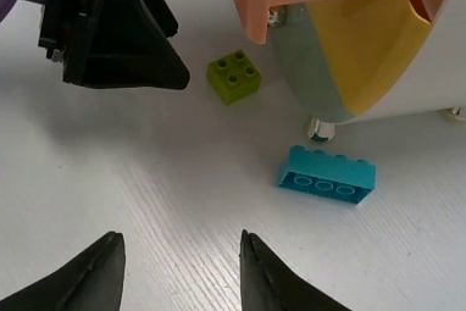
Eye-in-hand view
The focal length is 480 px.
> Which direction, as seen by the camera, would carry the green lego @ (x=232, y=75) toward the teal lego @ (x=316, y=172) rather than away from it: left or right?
right
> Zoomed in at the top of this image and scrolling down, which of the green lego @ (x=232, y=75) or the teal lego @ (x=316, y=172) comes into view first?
the green lego
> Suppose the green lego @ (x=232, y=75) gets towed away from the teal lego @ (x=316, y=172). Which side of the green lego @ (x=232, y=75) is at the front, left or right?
left
